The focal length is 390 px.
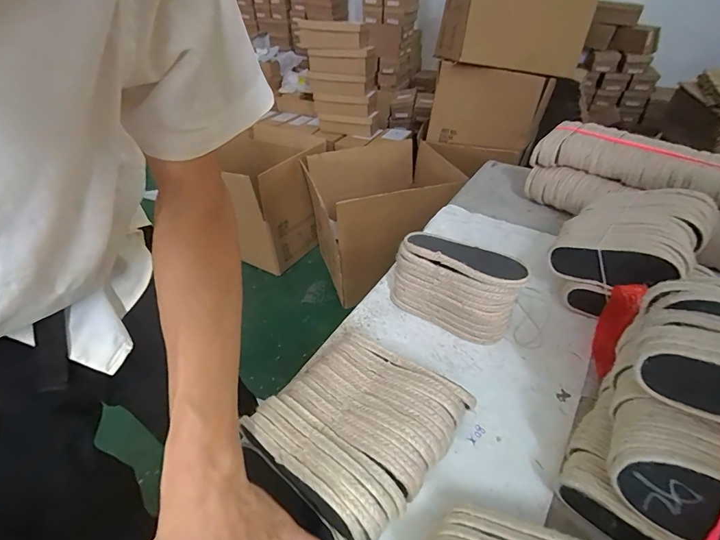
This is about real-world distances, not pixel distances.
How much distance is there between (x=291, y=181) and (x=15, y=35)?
1.450 m

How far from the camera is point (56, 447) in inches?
17.49

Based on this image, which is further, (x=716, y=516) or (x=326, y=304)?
(x=326, y=304)

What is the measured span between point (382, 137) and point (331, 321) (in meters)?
0.810

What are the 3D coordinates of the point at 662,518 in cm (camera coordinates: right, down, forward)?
(22.6, 18.4, 29.1)

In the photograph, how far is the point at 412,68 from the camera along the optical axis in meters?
2.380

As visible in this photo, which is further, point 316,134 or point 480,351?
point 316,134

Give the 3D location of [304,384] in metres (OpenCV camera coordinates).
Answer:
(-0.060, 0.124, 0.432)

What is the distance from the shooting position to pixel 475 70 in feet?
4.529

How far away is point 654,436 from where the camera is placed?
0.953 ft

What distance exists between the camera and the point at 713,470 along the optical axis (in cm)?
26.3

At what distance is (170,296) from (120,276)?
173 millimetres

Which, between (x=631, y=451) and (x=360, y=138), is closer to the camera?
(x=631, y=451)

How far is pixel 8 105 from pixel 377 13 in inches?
90.53

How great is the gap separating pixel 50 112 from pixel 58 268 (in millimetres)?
132

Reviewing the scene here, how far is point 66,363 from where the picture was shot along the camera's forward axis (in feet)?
1.316

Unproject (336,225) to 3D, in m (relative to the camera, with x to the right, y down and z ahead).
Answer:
(-0.079, -0.158, 1.344)

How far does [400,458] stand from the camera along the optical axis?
34.7 centimetres

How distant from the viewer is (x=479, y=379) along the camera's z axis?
0.488 m

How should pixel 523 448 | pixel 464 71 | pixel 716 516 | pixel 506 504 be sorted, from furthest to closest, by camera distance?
pixel 464 71, pixel 523 448, pixel 506 504, pixel 716 516

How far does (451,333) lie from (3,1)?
511 mm

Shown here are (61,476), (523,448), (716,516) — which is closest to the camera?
(716,516)

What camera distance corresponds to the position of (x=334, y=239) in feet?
4.422
